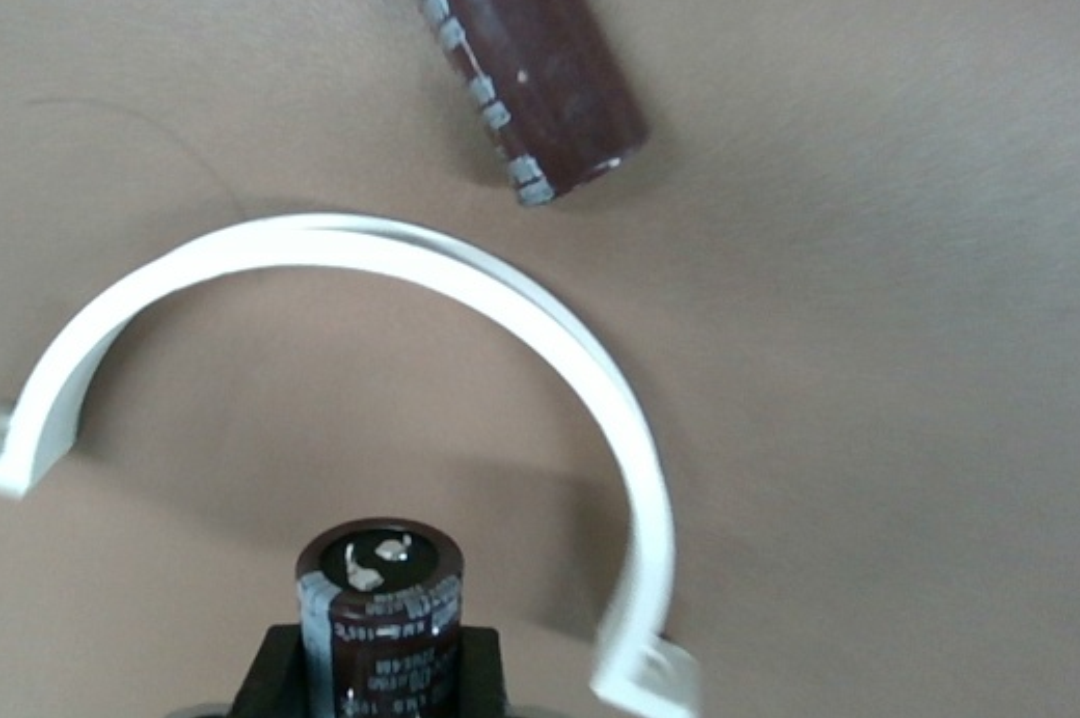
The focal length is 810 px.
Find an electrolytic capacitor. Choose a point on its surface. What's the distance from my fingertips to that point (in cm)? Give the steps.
Where the fingertips would meet: at (379, 701), depth: about 16.4 cm
Electrolytic capacitor: at (376, 660), depth: about 13.8 cm
Forward = object depth - fingertip depth = 13.8 - 16.4 = -2.6 cm
Right of the fingertips: about 0.1 cm
Down from the fingertips: about -1.7 cm
Straight-line distance = sqrt(forward^2 + right^2 + down^2) = sqrt((-2.6)^2 + 0.1^2 + (-1.7)^2) = 3.1 cm
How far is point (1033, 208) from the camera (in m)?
0.169
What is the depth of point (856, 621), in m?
0.212
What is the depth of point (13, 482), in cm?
19.2
